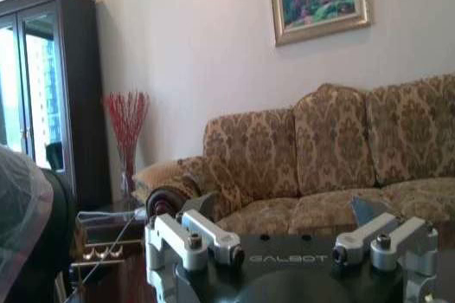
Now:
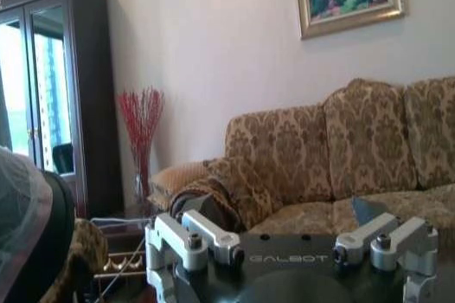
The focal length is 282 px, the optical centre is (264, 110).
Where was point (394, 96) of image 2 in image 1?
[356, 101]
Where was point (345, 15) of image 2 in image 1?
[316, 23]
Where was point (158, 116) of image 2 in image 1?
[143, 117]
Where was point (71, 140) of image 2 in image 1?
[60, 139]
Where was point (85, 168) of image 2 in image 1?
[73, 165]
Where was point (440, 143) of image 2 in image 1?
[395, 144]
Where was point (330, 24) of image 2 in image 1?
[301, 32]
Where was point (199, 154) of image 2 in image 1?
[181, 153]
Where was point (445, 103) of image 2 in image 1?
[401, 108]
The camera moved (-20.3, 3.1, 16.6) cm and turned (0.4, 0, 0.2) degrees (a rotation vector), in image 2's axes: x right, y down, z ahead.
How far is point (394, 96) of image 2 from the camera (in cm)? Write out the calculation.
Same point in image 1: (356, 101)
Lens distortion: small
Corrected for the turn = (356, 101) rotated by (-0.4, 0, -0.2) degrees = (356, 103)
Parallax in x = 356 − 394 = -38 px
Pixels from centre = 356 − 264 = 92 px
Depth = (focal length × move right − pixels from centre × move ahead) ÷ parallax = (282 × (-20.3) − 92 × 16.6) ÷ (-38) = (-5724.6 − 1527.2) ÷ (-38) = -7251.8 ÷ (-38) = 190.8 cm
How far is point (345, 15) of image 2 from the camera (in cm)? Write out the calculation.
Same point in image 1: (316, 23)
Lens distortion: small, but non-square pixels can throw off triangulation
Estimated depth ≈ 225.2 cm
